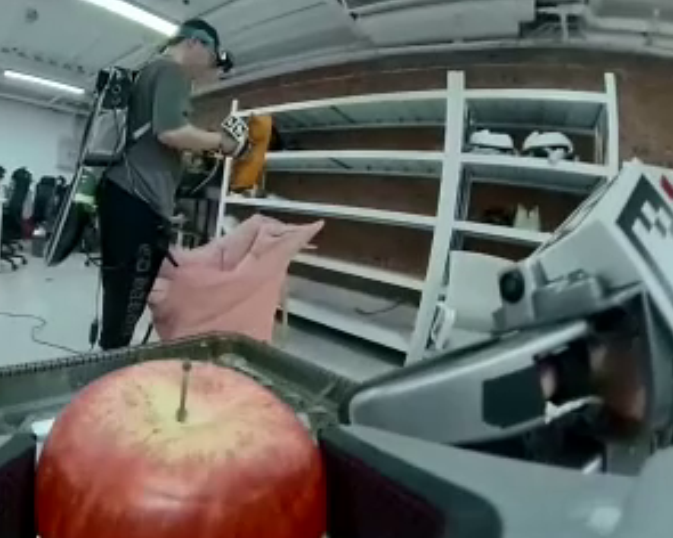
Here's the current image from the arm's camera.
Seen from the camera, which is farther off, the person or the spot at pixel (53, 318)?
Answer: the spot at pixel (53, 318)
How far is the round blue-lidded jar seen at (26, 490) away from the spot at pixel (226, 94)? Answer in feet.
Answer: round blue-lidded jar not found
